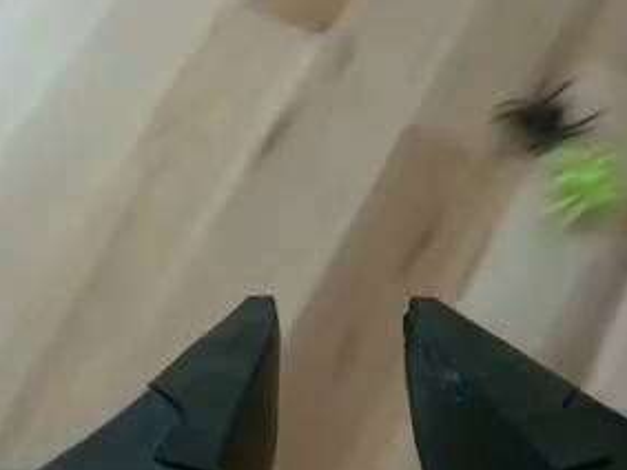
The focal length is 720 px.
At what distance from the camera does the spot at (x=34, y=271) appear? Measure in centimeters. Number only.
25.6

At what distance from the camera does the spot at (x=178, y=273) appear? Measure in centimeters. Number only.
25.0

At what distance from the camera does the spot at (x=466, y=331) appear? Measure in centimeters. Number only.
9.3

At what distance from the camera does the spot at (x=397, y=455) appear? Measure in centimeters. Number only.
22.3

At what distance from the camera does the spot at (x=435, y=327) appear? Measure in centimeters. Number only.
9.6

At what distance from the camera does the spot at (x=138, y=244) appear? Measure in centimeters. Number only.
25.5

